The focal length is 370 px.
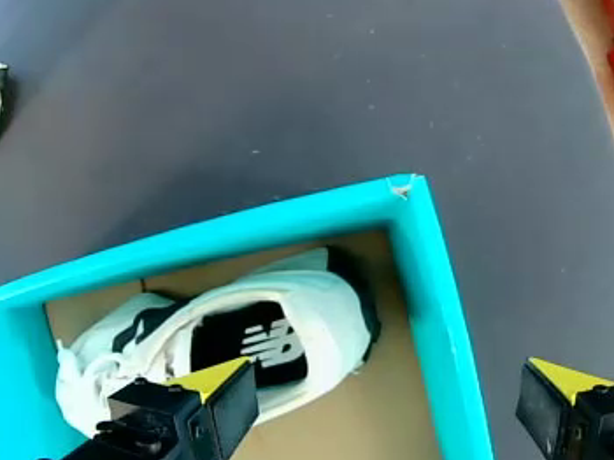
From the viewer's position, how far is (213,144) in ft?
0.984

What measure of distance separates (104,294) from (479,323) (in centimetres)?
33.1

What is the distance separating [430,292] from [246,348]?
0.463 ft

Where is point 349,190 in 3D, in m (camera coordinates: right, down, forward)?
(0.017, -0.015, 0.144)

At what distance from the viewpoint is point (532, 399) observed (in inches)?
3.37

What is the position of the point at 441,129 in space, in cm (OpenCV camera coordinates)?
(10.5, -8.2, 27.6)

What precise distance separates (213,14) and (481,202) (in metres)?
0.300

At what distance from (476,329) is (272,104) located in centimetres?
24.7

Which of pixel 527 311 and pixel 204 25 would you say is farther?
pixel 204 25

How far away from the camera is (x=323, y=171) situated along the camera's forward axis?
0.941ft

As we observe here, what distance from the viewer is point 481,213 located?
0.269m

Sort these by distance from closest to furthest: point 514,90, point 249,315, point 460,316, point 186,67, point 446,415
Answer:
point 460,316, point 446,415, point 249,315, point 514,90, point 186,67

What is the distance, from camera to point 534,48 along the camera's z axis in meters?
0.267

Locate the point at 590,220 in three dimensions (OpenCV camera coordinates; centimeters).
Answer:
(24.4, -0.8, 25.5)

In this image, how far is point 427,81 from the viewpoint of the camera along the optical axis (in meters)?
0.279

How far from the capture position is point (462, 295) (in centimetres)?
27.0

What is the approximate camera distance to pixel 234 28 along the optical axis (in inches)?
11.95

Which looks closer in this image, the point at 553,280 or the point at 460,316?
the point at 460,316

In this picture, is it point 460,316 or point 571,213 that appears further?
point 571,213

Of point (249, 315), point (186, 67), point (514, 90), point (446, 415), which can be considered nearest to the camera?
point (446, 415)

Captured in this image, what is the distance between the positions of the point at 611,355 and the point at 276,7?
455mm

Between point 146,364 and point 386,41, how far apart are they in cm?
30.1

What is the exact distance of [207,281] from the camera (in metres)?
0.294
